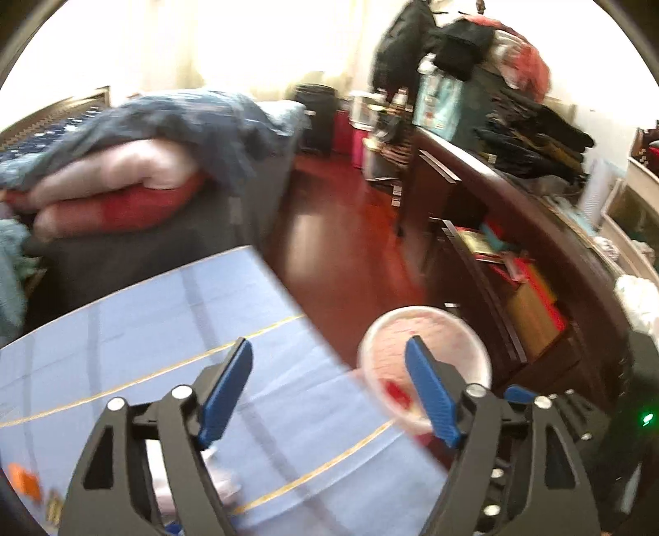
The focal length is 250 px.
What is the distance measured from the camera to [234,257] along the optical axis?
358mm

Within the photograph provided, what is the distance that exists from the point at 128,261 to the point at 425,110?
1231 mm

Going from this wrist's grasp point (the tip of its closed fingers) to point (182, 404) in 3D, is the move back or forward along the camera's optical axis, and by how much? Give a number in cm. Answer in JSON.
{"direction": "back", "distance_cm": 6.9}

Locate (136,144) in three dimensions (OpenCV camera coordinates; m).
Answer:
(-0.317, -0.212, 0.284)

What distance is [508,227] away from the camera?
513mm

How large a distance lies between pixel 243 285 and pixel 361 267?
89.7cm

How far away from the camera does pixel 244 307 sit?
291 millimetres

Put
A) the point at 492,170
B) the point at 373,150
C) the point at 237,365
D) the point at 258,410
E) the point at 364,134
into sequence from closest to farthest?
the point at 237,365
the point at 258,410
the point at 492,170
the point at 373,150
the point at 364,134

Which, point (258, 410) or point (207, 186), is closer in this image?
point (258, 410)

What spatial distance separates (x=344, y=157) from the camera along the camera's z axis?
248.6 cm

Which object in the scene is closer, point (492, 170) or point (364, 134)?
point (492, 170)

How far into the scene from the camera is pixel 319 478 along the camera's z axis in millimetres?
160

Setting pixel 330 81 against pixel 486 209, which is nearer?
pixel 486 209

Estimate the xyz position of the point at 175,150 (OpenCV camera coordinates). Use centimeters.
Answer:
(-24.4, -19.4, 31.0)

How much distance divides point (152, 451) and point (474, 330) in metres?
0.76

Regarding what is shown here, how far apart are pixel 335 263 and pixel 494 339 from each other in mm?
778

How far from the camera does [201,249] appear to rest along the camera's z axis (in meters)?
0.41

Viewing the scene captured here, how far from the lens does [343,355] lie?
821 millimetres

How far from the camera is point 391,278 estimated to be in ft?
3.73

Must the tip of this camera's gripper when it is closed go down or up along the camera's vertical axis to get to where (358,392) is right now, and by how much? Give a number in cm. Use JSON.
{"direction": "down", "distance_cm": 8.1}

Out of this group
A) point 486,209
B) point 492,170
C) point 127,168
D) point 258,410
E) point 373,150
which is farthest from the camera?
point 373,150

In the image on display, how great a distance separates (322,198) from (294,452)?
5.328 feet

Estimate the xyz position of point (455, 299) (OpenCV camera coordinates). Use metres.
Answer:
(0.410, 0.084, 0.758)

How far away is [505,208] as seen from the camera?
20.19 inches

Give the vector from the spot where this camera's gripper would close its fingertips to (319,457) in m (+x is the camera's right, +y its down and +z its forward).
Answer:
(-0.009, 0.121, 0.045)

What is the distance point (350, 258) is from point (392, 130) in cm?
87.8

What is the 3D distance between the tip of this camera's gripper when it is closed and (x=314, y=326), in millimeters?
779
